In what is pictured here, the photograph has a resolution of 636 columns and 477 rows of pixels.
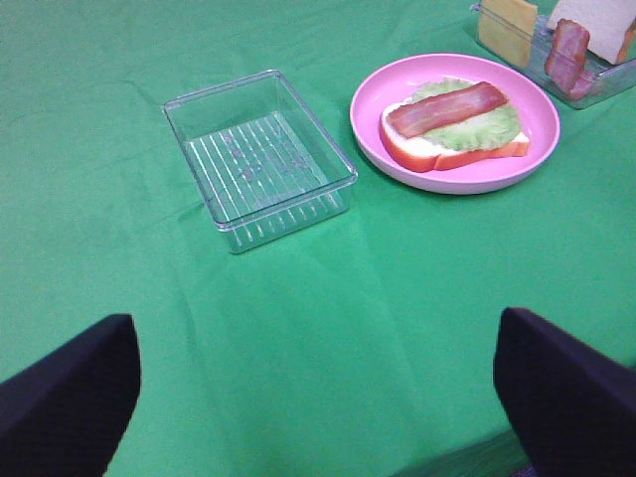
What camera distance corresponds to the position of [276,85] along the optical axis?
21.40 inches

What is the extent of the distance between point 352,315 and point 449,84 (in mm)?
300

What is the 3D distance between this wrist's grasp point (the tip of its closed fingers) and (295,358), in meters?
0.27

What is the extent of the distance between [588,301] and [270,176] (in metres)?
0.31

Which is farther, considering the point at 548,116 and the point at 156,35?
the point at 156,35

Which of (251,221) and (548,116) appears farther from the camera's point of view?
(548,116)

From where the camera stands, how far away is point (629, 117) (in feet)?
1.77

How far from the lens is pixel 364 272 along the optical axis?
1.388 feet

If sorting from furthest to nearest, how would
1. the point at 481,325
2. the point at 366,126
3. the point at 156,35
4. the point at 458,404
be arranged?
the point at 156,35, the point at 366,126, the point at 481,325, the point at 458,404

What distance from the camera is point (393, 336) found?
1.260ft

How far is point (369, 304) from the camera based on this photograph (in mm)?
403

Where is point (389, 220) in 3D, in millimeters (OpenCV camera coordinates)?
(69, 3, 459)

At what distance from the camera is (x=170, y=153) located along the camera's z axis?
53.1cm

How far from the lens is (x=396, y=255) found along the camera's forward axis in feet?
1.42

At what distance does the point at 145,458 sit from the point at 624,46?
0.65 metres

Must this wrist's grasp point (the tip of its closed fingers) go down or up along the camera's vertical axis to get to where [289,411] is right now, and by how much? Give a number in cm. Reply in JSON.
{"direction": "down", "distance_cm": 10.7}

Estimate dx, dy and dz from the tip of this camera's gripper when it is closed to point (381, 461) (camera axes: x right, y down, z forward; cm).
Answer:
(4.3, 13.0, 20.6)

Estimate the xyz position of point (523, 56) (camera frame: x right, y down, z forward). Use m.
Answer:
(0.247, -0.191, 0.590)

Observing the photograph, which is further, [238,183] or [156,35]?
[156,35]

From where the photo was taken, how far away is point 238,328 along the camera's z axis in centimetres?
39.4

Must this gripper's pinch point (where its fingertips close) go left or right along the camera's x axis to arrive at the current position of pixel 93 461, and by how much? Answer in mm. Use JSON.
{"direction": "left", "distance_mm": 44}

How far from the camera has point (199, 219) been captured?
46.9cm

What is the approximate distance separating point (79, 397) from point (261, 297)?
1.051ft

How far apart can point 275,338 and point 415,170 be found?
22.0 centimetres

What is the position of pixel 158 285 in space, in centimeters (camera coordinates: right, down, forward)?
(-13.5, 5.9, 42.3)

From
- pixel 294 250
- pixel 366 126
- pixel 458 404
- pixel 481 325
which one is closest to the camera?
pixel 458 404

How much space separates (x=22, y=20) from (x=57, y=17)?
0.171 ft
